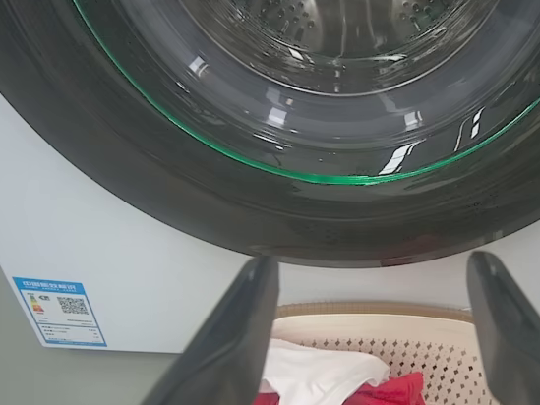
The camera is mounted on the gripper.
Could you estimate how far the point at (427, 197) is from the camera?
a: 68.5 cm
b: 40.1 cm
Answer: b
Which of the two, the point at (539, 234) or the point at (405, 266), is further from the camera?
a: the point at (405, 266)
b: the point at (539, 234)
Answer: a
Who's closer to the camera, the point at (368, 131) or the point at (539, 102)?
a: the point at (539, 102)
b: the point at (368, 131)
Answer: a
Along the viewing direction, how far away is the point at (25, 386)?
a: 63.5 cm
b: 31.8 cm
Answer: a
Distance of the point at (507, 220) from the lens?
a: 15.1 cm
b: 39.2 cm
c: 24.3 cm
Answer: b
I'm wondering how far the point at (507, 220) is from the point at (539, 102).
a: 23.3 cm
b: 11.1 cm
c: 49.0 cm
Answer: b
